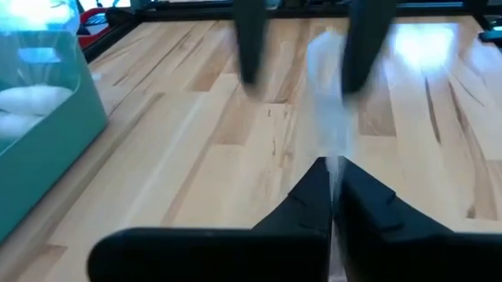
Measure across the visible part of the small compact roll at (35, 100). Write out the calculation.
Actual size ≈ 3.5 cm
Opposite edges: (35, 86), (35, 114)
Apparent size = 114 - 86 = 28 px
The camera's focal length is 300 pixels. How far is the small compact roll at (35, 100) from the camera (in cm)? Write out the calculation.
Depth = focal length × actual size / apparent size = 300 × 3.5 / 28 = 37.5 cm
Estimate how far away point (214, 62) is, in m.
0.52
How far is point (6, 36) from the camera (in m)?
0.34
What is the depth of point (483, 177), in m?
0.30
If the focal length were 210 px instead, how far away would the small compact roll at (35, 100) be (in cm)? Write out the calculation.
Depth = focal length × actual size / apparent size = 210 × 3.5 / 28 = 26.2 cm
